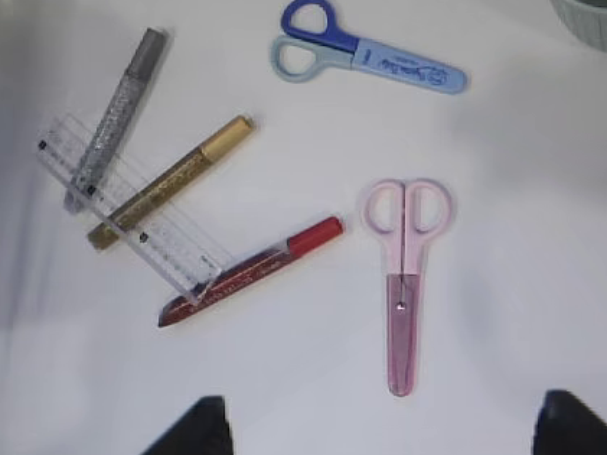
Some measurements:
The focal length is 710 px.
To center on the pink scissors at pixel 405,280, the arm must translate right.
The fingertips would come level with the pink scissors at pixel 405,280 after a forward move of 26 cm.
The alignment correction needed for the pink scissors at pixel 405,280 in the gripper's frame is 2 cm right and 10 cm down.
